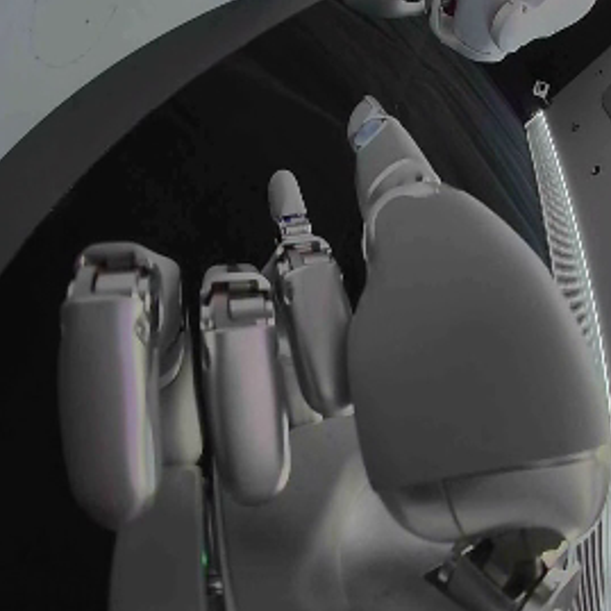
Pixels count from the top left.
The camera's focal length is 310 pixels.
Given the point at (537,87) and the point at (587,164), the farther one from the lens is the point at (537,87).
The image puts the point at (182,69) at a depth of 0.9 ft.
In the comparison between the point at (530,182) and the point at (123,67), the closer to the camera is the point at (123,67).
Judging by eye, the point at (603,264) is 3.9 ft from the camera.
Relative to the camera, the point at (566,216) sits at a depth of 5.2 ft.
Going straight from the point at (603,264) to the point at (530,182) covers 3.5 ft.
